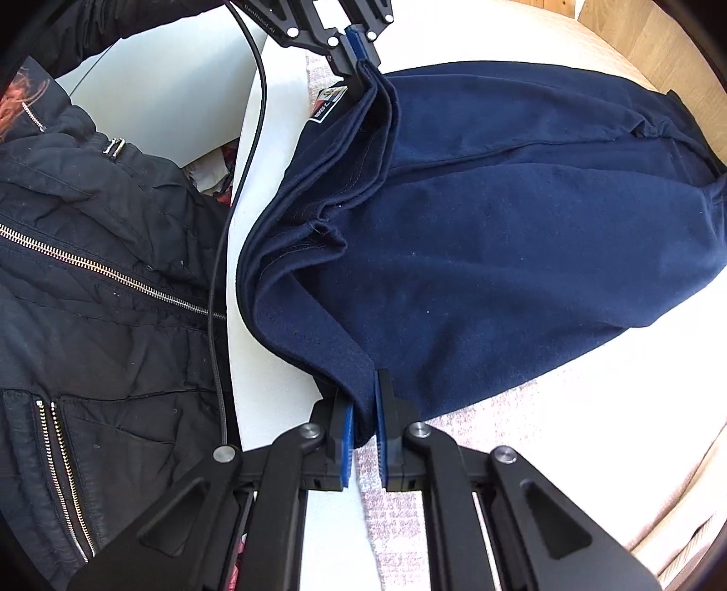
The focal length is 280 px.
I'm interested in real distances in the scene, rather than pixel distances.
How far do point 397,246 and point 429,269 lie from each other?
2.9 centimetres

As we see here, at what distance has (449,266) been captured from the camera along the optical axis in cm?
16.3

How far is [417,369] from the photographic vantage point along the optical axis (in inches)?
6.23

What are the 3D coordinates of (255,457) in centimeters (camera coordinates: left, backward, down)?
(3.1, -6.7, 4.4)

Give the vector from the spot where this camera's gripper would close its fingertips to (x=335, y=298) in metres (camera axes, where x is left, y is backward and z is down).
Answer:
(0.019, -0.050, -0.040)

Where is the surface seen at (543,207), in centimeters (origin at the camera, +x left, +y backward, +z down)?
(-13.5, -16.9, -7.2)

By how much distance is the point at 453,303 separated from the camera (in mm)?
163

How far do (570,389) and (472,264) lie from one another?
112 mm

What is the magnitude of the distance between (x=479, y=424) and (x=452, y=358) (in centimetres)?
5.0

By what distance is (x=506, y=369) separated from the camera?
14.6 centimetres

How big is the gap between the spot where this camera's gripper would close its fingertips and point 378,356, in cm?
3.2

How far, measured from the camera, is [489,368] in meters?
0.148

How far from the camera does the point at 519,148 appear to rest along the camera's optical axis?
7.06 inches

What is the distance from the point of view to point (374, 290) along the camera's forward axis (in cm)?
17.6

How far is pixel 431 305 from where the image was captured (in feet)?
0.541

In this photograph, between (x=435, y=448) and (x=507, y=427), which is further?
(x=507, y=427)

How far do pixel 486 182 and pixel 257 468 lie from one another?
21.2cm

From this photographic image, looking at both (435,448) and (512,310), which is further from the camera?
(512,310)

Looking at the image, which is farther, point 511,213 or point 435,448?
point 511,213

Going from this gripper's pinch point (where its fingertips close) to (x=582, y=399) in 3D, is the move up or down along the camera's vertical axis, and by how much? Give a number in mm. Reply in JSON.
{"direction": "down", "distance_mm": 30}

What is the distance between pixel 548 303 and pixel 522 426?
8.1 cm

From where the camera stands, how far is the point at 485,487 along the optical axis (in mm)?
59

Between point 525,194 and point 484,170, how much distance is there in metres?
0.037

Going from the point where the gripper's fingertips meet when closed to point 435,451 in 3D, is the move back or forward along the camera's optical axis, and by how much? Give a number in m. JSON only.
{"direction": "back", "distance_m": 0.062}

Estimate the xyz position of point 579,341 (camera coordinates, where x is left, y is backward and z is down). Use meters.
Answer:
(-0.143, -0.144, 0.025)
